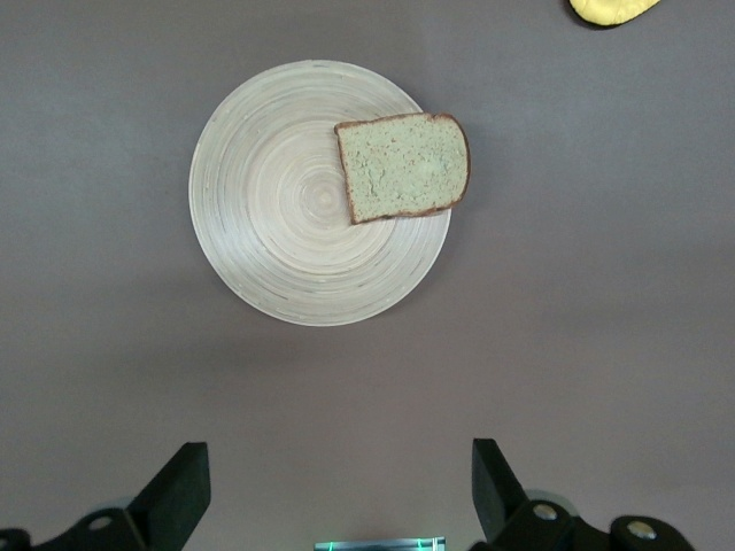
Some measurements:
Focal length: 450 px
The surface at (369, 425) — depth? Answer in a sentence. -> Its depth is about 610 millimetres.
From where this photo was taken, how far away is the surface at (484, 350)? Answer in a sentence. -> I'd say 585 millimetres.
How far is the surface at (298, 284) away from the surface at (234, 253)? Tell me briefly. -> Around 84 millimetres.
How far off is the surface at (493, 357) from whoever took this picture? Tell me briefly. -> 587 millimetres.
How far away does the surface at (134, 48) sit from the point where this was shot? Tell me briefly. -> Depth: 507 millimetres.
